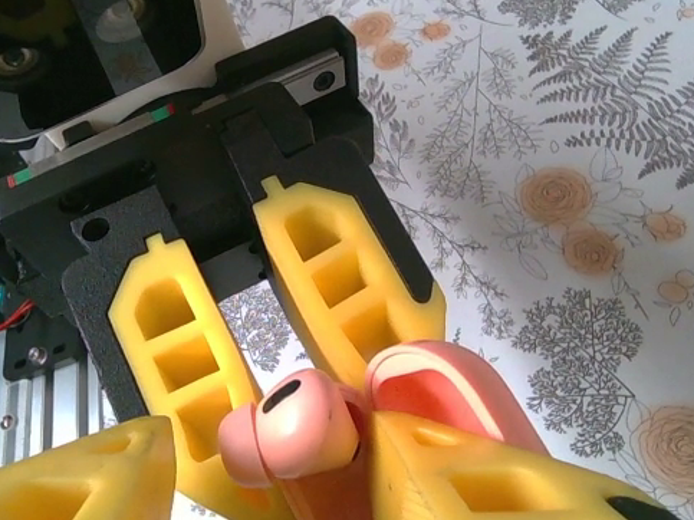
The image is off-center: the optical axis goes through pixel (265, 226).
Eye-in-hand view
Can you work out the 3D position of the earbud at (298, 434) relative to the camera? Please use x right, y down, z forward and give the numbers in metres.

0.005, 0.031, 0.084

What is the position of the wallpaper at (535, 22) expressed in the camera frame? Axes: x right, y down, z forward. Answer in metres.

0.197, -0.149, 0.406

